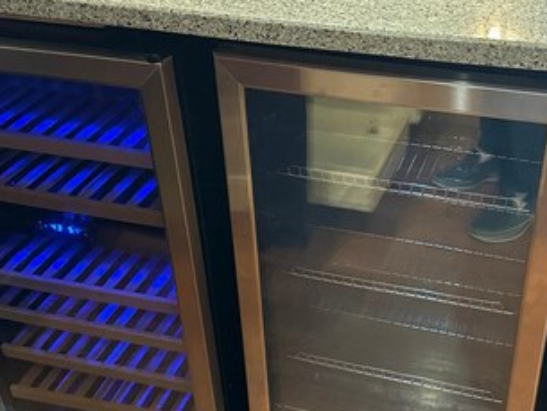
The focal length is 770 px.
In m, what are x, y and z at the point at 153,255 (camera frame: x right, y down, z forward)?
(-0.24, 0.10, 1.56)

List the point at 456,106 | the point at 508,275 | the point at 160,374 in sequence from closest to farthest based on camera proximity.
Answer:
the point at 456,106 → the point at 508,275 → the point at 160,374

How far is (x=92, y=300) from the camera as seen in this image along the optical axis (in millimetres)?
1498

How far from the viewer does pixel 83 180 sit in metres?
1.41

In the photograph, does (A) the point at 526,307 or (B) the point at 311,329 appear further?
(B) the point at 311,329

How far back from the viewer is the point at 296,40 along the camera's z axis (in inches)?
40.2

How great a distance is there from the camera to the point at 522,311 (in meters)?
1.15

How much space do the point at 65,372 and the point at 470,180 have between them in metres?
1.03

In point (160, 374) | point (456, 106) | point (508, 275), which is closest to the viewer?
point (456, 106)

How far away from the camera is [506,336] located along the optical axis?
1.32m

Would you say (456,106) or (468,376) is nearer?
(456,106)

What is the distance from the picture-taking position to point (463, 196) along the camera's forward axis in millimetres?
1179

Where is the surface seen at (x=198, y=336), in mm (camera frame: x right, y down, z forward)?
(-134, 237, 1399)

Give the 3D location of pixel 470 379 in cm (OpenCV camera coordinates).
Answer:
(37, 33, 139)

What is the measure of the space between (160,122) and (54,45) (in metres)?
0.19

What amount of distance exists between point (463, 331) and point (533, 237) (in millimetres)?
335

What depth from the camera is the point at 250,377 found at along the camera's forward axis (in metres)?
1.45

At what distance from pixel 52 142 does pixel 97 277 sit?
1.13 ft

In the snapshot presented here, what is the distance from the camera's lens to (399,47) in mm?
973

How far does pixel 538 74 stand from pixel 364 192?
373mm

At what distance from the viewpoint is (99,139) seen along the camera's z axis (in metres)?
1.31

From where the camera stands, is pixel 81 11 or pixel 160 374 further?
pixel 160 374

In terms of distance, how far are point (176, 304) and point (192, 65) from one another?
1.47 feet
